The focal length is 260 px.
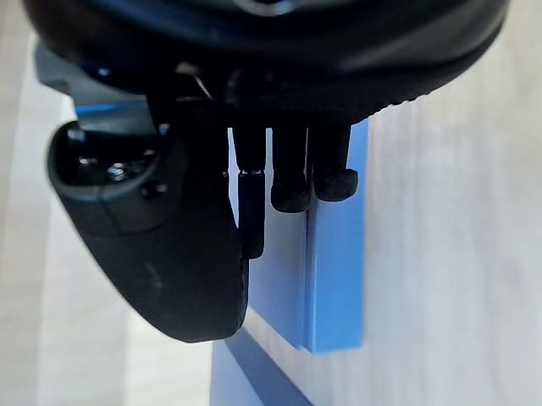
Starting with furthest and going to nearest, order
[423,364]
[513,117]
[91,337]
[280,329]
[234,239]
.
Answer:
[91,337]
[280,329]
[423,364]
[513,117]
[234,239]

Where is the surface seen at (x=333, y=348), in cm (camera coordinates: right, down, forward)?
(2.9, 7.2, 12.9)

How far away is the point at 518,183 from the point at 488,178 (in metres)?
0.010

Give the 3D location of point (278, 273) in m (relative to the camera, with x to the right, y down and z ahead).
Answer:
(0.001, 0.043, 0.161)

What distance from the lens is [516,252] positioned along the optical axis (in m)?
0.091

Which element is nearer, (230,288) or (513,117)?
(230,288)

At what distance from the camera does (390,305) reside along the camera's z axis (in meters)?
0.138

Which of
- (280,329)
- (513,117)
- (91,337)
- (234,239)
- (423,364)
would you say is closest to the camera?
(234,239)

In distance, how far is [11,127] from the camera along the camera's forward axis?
0.357 meters

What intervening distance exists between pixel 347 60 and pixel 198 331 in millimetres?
80

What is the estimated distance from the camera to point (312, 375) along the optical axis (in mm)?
193

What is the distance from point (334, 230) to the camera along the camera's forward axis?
0.432 ft

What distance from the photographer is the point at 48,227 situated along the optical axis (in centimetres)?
35.7

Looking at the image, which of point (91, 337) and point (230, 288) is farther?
point (91, 337)

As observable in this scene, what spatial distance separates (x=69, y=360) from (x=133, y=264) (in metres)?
0.442

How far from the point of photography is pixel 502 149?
98 mm

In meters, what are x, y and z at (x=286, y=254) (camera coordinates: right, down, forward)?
(0.006, 0.029, 0.152)

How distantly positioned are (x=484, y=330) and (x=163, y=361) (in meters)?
0.411

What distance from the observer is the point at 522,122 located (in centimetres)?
9.2

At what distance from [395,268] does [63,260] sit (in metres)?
0.425

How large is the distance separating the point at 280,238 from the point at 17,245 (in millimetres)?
408

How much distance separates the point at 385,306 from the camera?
0.463 feet

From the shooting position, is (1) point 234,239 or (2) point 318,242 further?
(2) point 318,242
